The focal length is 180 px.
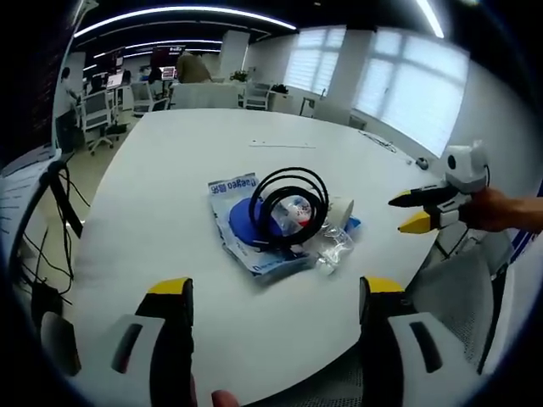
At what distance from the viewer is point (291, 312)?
0.641 feet

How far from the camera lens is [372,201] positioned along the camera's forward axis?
1.540 feet

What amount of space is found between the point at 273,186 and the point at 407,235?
1.251ft

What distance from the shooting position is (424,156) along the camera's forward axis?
179.2 centimetres

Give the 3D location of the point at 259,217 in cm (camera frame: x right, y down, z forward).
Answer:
(-2.7, 2.3, 27.2)

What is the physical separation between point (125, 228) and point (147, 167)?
0.655 feet

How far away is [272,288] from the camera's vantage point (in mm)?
218

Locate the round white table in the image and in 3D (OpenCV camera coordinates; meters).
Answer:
(170, 170), at (-0.251, -0.076, 0.365)

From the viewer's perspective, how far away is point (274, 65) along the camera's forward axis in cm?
408.6

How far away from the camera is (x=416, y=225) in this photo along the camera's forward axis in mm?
187

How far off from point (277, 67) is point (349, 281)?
5.466 m

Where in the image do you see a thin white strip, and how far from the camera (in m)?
[282,145], 0.625 m

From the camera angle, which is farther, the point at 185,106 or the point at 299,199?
the point at 185,106

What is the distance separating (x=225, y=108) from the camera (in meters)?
0.962

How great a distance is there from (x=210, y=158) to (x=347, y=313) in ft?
1.486

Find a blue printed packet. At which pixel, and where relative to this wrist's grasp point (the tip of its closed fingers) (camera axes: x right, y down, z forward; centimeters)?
(271, 266), offset (-0.3, 3.0, 9.0)

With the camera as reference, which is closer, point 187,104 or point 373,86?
point 187,104

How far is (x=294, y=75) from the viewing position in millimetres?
3604

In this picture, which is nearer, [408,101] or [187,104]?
[187,104]

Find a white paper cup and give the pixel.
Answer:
(341, 210)

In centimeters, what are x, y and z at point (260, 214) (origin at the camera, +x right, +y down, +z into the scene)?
(-2.4, 1.9, 27.0)

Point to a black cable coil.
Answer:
(293,203)

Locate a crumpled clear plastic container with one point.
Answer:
[333, 246]
